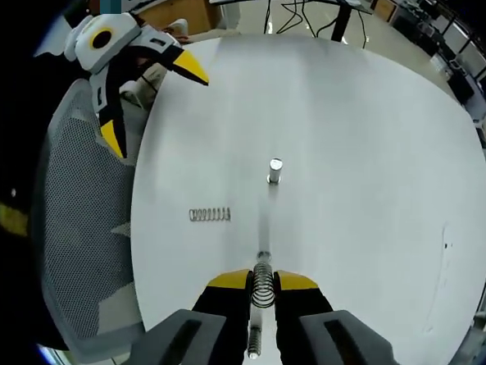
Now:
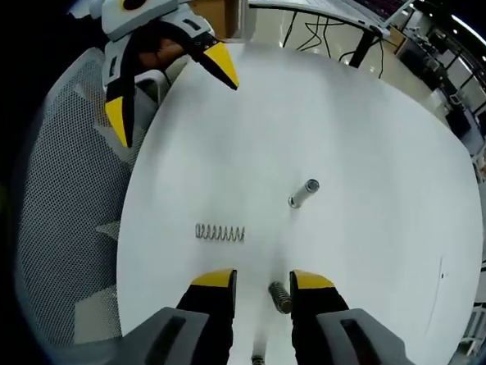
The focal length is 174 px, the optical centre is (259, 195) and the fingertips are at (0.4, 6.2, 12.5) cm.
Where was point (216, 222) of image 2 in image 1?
[205, 206]
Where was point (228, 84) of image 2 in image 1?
[201, 82]
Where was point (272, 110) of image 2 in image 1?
[248, 98]
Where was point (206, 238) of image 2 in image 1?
[198, 221]
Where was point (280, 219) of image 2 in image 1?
[261, 196]
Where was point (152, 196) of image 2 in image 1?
[153, 193]
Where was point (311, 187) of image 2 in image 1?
[274, 165]
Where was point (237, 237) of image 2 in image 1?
[224, 217]
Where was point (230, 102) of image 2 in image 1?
[211, 97]
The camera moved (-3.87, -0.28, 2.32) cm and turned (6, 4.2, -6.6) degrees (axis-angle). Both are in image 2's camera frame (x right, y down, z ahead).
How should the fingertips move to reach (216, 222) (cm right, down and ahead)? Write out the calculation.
In image 1: (205, 206)
Lens distortion: small
Corrected for the turn = (205, 206) rotated by (-6, -4.2, 6.6) degrees = (188, 218)
Parallax in x = 188 − 216 = -28 px
Pixels from centre = 188 − 259 = -71 px
Depth = (focal length × move right − pixels from centre × move ahead) / parallax = (174 × (-3.87) − (-71) × 2.32) / (-28) = (-673.38 − (-164.72)) / (-28) = -508.66 / (-28) = 18.2 cm
Right of the camera ≈ -4.6 cm
Down from the camera ≈ 2.9 cm
From the fingertips = (right, down, depth) − fingertips = (-4.6, 2.9, 18.2) − (0.4, 6.2, 12.5) = (-5.0, -3.3, 5.7) cm
Would closing now pinch that exact spot? no
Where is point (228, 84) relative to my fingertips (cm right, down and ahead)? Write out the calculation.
In image 1: (201, 82)
Lens distortion: too large to triangulate
Depth ≈ 13.6 cm
Right of the camera ≈ -2.9 cm
Down from the camera ≈ -10.4 cm
From the fingertips = (right, down, depth) − fingertips = (-2.9, -10.4, 13.6) − (0.4, 6.2, 12.5) = (-3.3, -16.6, 1.1) cm
Would closing now pinch that exact spot? no
